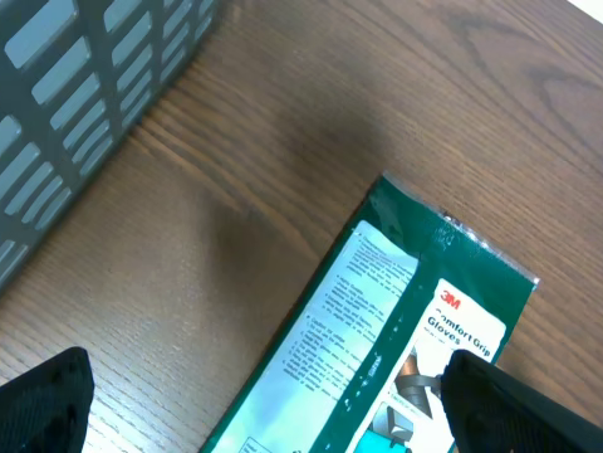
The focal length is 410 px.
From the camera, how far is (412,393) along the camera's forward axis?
27.1 cm

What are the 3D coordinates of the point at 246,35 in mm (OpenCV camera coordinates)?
(-43, -148, 314)

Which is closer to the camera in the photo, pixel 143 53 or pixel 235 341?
pixel 143 53

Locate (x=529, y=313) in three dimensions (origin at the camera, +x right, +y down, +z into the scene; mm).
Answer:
(171, 66, 321)

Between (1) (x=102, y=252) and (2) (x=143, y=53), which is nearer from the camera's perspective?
(2) (x=143, y=53)

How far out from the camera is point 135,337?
246mm

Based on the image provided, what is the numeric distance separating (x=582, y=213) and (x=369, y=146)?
0.189 m

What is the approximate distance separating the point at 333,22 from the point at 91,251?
25.9cm

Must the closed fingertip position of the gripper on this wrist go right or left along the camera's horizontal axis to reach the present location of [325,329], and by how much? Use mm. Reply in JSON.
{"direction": "right", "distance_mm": 25}

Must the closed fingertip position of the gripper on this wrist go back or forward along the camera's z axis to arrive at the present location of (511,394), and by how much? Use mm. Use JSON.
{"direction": "back", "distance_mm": 20}

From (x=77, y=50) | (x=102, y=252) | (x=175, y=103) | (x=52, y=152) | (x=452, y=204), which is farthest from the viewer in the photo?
(x=452, y=204)

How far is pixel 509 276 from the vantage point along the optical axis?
0.317 metres

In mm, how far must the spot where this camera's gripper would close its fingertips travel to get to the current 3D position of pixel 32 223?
154

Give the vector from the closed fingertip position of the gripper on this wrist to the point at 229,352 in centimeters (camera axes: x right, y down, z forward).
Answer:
(-3.7, 4.7, 16.4)

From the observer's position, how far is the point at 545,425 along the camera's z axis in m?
0.066

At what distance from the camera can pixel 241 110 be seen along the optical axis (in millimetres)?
299

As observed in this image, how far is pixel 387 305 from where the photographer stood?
0.918 feet

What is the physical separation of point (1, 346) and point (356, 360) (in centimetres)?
21.7

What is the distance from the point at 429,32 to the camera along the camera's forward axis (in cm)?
35.9

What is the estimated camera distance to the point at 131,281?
0.830 feet

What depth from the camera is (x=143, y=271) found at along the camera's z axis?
0.841 ft

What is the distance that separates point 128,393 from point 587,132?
42.2cm

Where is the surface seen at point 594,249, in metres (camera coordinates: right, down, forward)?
(0.237, 0.019, 0.351)

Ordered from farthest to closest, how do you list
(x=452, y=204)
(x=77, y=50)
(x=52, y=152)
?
1. (x=452, y=204)
2. (x=52, y=152)
3. (x=77, y=50)

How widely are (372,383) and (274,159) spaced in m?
0.165

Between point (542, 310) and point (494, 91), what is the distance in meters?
0.184

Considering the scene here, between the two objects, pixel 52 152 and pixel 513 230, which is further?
pixel 513 230
